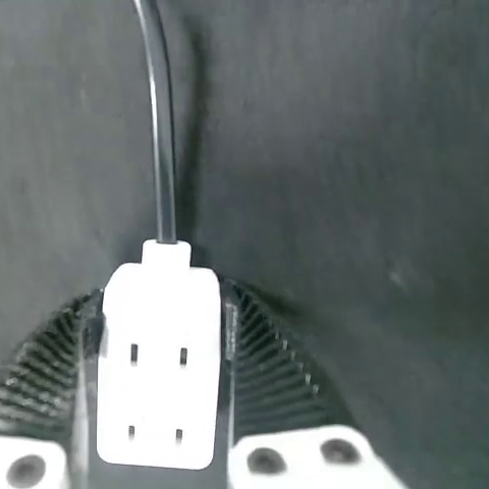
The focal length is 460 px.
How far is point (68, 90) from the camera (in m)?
0.111
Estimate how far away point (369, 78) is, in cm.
10.0
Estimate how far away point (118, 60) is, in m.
0.108
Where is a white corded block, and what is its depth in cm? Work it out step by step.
Position in the image: (161, 341)
Opposite edges: (152, 465), (166, 245)
Size in pixels = sqrt((166 - 152)**2 + (465 - 245)**2) = 220 px
True size ~ 5.9 cm
Distance = focal length * true size / size in pixels = 460 * 5.9 / 220 = 12.3 cm
